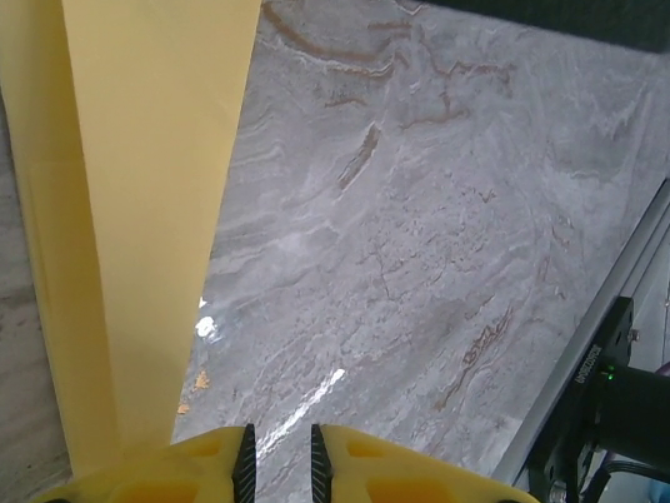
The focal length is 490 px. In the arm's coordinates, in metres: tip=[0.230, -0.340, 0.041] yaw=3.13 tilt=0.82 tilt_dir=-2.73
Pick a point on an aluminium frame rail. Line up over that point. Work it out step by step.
Aluminium frame rail: pixel (578, 344)
Going straight down, the gripper lands at: (194, 405)
Gap right in the image ~ 0.317 m
Gap up in the image ~ -0.054 m (measured in the arm's xy plane; from this camera angle, the point appears above the landing spot)
Image right, in the arm's axes = (cos(yaw), sin(yaw)) = (cos(3.13), sin(3.13)) = (-1.000, 0.012)
Image up, in the arm's axes = (-sin(yaw), cos(yaw)) = (-0.012, -1.000)
Move = gap right * image right + gap up * image up = 0.317 * (-1.000, 0.012) + (-0.054) * (-0.012, -1.000) = (-0.316, 0.058) m
Target = tip + move = (0.230, -0.340) + (-0.316, 0.058) = (-0.086, -0.282) m
Length of the move = sqrt((-0.316)**2 + 0.058**2) = 0.321 m
Lined up to begin with (within 0.02 m)? 0.321 >= 0.02, so no
